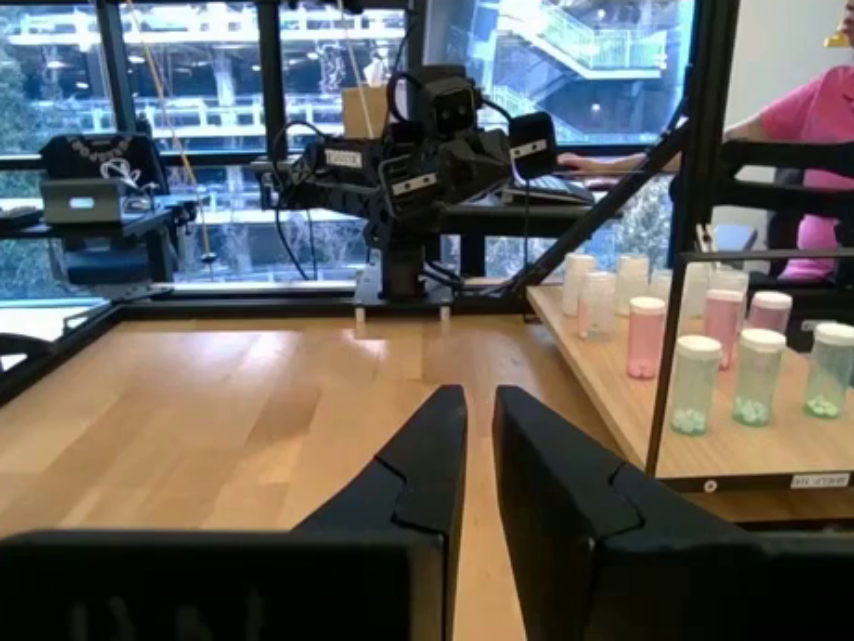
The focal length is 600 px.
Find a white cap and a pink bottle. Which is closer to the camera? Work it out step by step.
White cap: at (762, 340), depth ≈ 39.5 cm
Pink bottle: at (646, 324), depth ≈ 46.7 cm
Depths: 39.5 < 46.7
Closer: white cap
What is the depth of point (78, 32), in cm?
310.6
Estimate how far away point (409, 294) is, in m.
0.780
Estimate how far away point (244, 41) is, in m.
3.119
